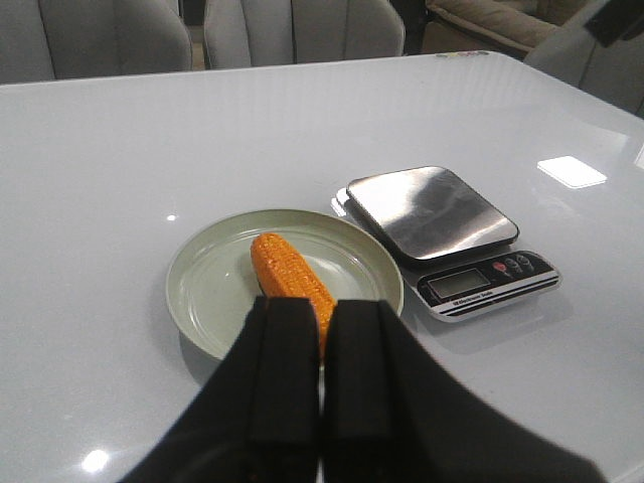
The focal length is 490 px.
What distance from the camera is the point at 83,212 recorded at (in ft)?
1.688

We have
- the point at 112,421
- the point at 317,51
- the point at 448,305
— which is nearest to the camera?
the point at 112,421

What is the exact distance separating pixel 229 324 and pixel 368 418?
32.7 cm

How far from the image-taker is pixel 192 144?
0.655 metres

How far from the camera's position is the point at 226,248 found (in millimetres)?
462

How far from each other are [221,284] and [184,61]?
0.726 meters

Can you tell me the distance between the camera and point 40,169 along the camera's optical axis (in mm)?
574

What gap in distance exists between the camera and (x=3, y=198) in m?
0.524

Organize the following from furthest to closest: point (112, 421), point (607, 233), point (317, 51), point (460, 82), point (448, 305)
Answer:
1. point (317, 51)
2. point (460, 82)
3. point (607, 233)
4. point (448, 305)
5. point (112, 421)

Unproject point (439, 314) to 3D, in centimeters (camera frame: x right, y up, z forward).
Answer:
(9.5, -7.8, 40.2)

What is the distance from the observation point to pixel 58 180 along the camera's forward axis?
560mm

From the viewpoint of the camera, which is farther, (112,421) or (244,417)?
(112,421)

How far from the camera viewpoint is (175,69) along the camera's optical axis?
102.3 centimetres

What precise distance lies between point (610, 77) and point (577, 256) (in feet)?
2.321

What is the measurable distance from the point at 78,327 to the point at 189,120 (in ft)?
1.289

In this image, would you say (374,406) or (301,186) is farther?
(301,186)

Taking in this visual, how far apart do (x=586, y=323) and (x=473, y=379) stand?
0.137 metres

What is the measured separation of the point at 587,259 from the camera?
522mm

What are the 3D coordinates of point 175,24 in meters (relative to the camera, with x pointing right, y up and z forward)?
(-0.294, 0.388, 0.993)

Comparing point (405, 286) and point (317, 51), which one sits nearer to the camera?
point (405, 286)

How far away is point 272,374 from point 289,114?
69.7 cm

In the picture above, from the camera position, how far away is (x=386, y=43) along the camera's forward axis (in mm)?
1190

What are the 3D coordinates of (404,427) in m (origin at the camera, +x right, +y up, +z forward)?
(0.012, -0.032, 0.075)
